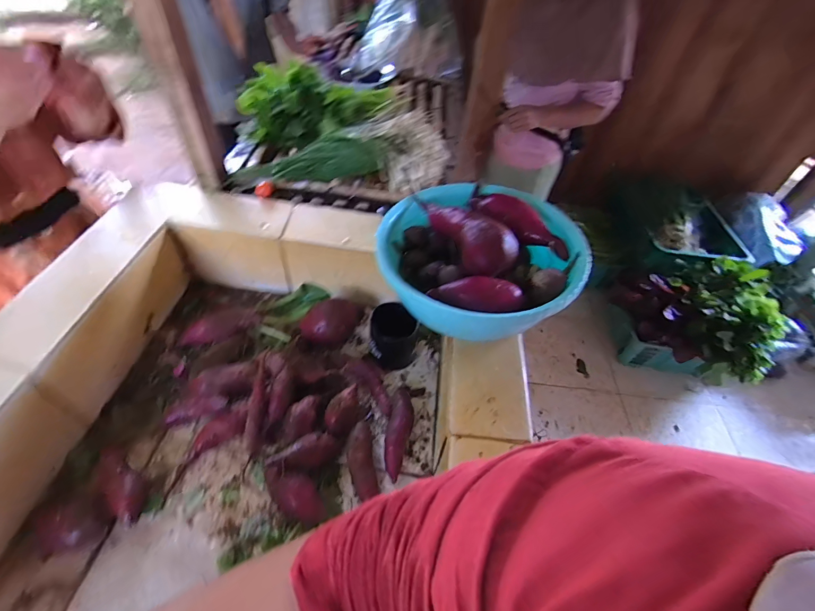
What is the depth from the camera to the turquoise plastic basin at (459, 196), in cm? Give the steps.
Edges: (376, 262), (592, 262)
Physical size across the line of sight ≈ 31.5 cm
Size in the image = 592 − 376 = 216 px
Focal length ≈ 380 px
Distance from the camera = focal length × physical size ÷ size in the image = 380 × 31.5 ÷ 216 = 55.4 cm
